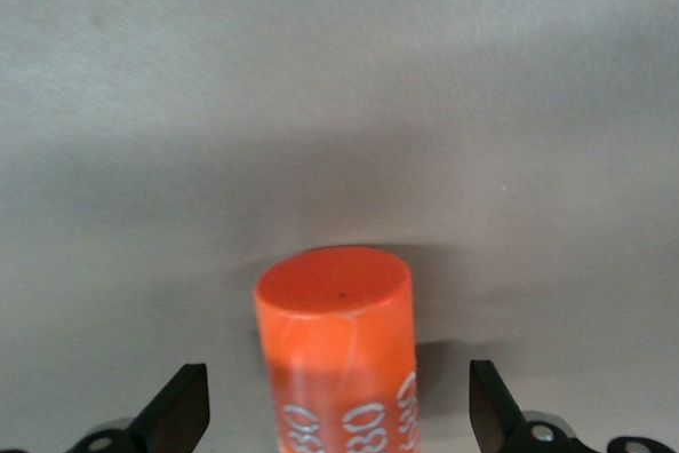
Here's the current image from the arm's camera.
What distance lies between the orange cylinder seen at (334, 307) and the tips of the gripper?
A: 3.4 cm
B: 9.1 cm
C: 5.6 cm
D: 15.0 cm
Answer:
C
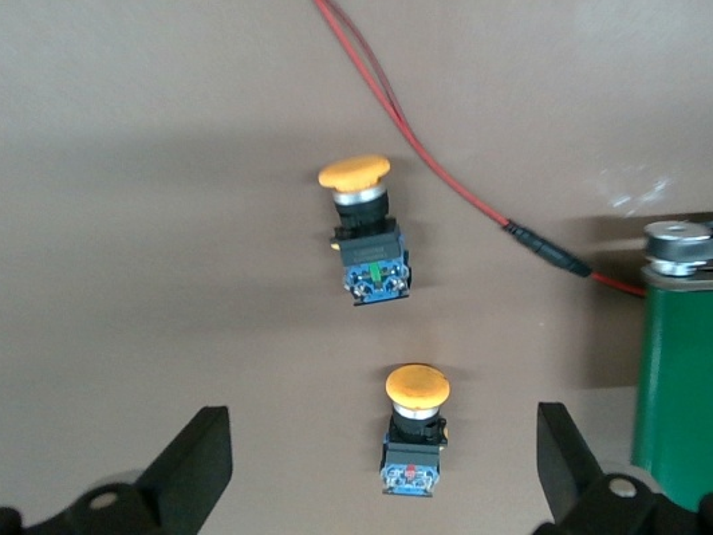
What distance lies between the yellow button seen at (357, 173) and the tips of the gripper?
A: 4.9 cm
B: 14.0 cm
C: 8.2 cm
D: 2.9 cm
Answer:
B
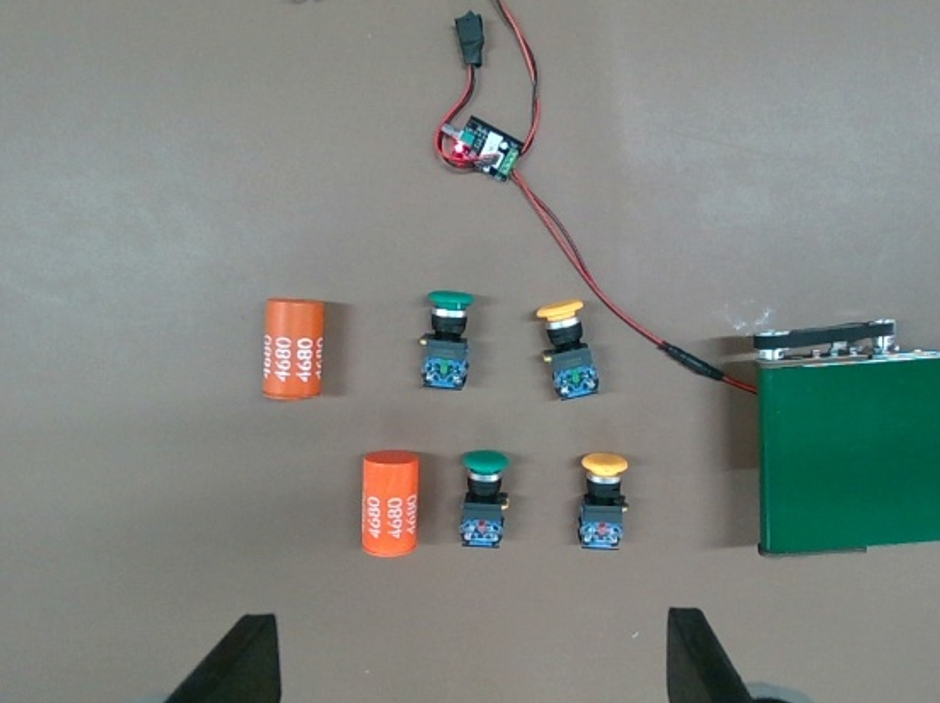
What distance lies between the yellow button seen at (602, 464) and the tips of the gripper?
A: 314.6 cm
B: 157.9 cm
C: 39.8 cm
D: 79.3 cm
Answer:
C
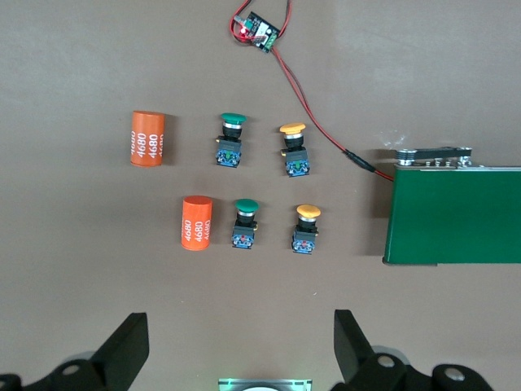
What distance lies between the green-capped button seen at (234, 118) and the tips of the gripper?
A: 23.3 cm
B: 34.8 cm
Answer:
B
